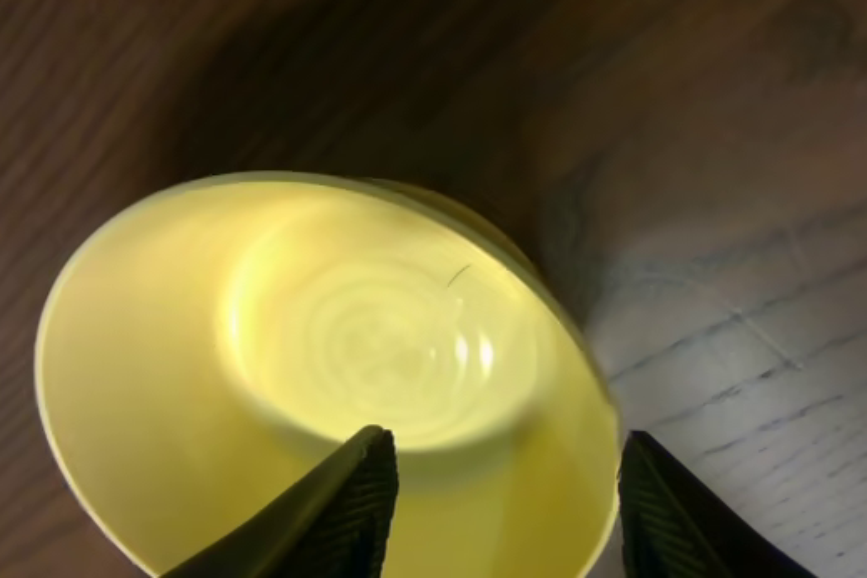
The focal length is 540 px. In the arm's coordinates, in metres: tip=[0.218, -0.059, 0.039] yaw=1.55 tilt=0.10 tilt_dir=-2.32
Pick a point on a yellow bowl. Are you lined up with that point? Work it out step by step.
Yellow bowl: at (223, 344)
Going straight down, the gripper lands at: (515, 346)
Gap right in the picture ≈ -0.077 m
Gap up in the picture ≈ -0.002 m
Picture right, in the arm's axes = (cos(yaw), sin(yaw)) = (cos(1.55), sin(1.55)) = (0.021, 1.000)
Picture up, in the arm's axes = (-sin(yaw), cos(yaw)) = (-1.000, 0.021)
Move = gap right × picture right + gap up × picture up = -0.077 × (0.021, 1.000) + (-0.002) × (-1.000, 0.021) = (0.000, -0.077) m
New position = tip + move = (0.218, -0.059) + (0.000, -0.077) = (0.218, -0.136) m
Length of the move = √(0.000² + (-0.077)²) = 0.077 m
Lined up (within 0.02 m)? 0.077 ≥ 0.02, so no
